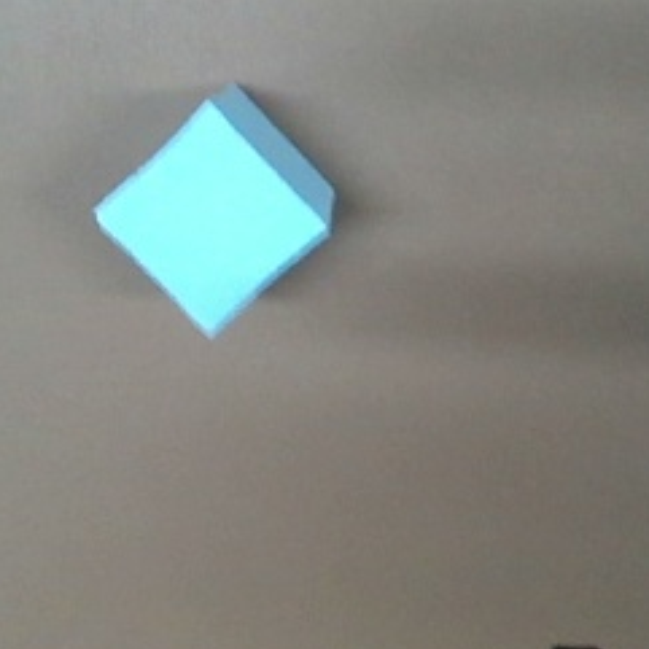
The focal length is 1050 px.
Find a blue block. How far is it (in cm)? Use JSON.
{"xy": [214, 211], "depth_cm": 35.9}
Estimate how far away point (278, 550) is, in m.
0.465
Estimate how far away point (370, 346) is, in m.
0.434
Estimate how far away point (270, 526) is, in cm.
46.1
